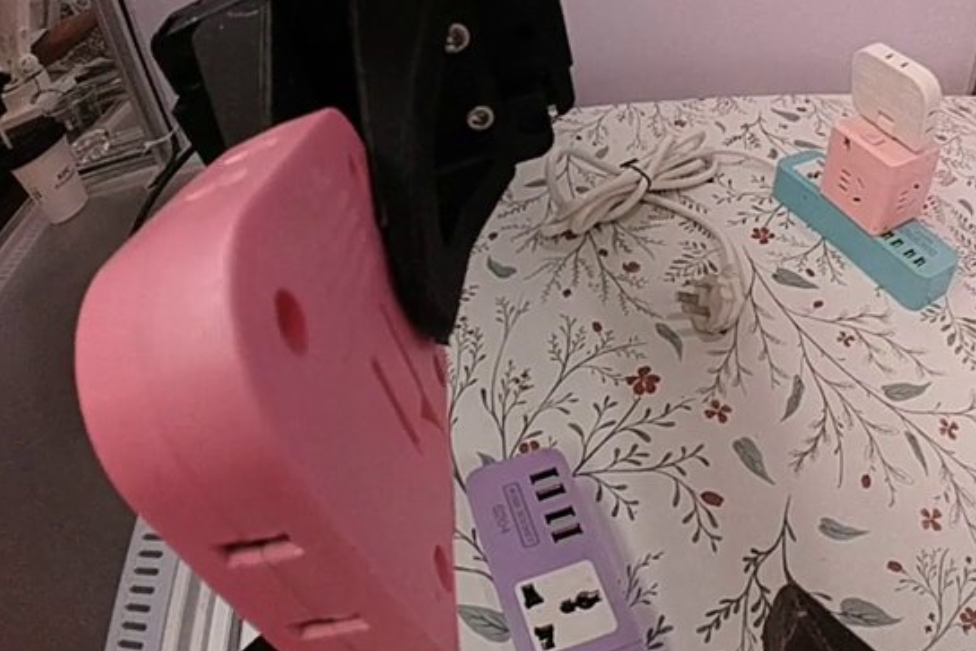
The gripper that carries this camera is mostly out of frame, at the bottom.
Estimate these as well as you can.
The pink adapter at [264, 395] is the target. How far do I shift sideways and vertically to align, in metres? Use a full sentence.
You point straight at the pink adapter at [264, 395] after moving 0.020 metres left and 0.065 metres up.

